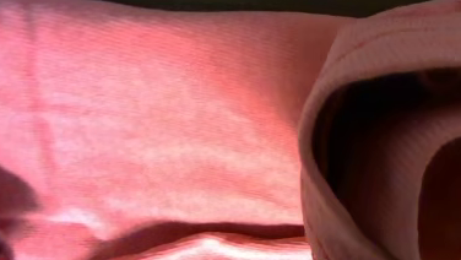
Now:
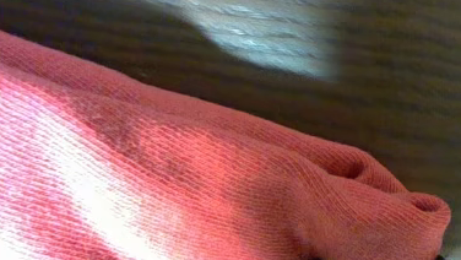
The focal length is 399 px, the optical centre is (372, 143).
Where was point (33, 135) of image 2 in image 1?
out of view
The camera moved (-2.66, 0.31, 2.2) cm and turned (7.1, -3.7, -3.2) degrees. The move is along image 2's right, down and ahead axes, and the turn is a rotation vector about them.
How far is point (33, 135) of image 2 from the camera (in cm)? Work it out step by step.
Match in image 1: out of view, so can't triangulate
Depth ≈ 8.2 cm
